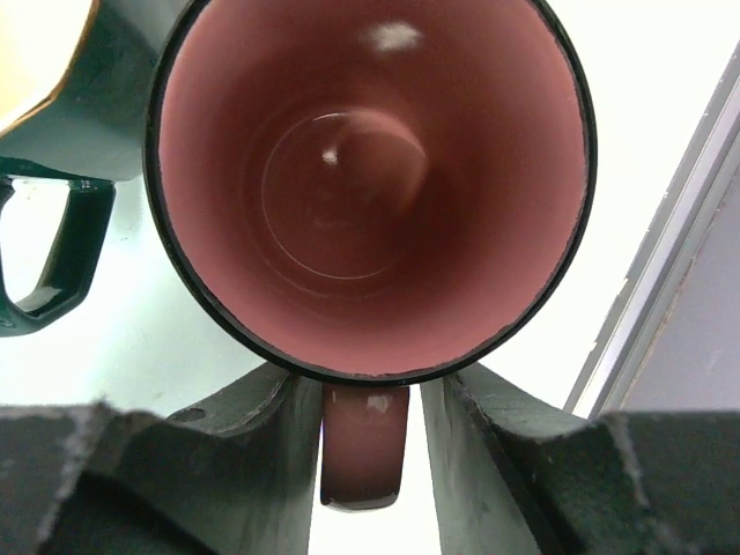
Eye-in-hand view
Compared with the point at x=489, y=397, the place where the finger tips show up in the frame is higher.
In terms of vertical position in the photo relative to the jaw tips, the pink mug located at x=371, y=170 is further up.
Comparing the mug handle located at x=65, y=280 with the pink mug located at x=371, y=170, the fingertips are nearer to the pink mug.
